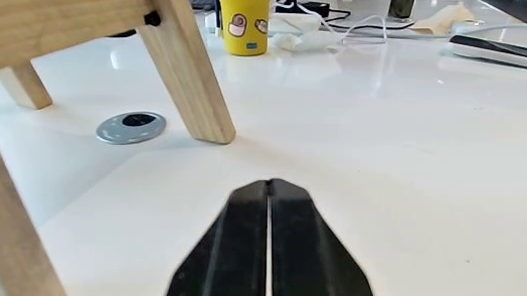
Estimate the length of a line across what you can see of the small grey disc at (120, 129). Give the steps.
Actual size ≈ 6.0 cm
Opposite edges: (96, 134), (165, 122)
Apparent size = √((165 - 96)² + (134 - 122)²) = 70 px
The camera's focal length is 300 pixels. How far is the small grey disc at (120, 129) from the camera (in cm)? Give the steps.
Distance = focal length × actual size / apparent size = 300 × 6.0 / 70 = 25.7 cm
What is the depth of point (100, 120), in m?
0.295
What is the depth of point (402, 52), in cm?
48.9
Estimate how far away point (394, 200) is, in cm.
19.7
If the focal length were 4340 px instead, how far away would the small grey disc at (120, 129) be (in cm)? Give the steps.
Distance = focal length × actual size / apparent size = 4340 × 6.0 / 70 = 372.0 cm
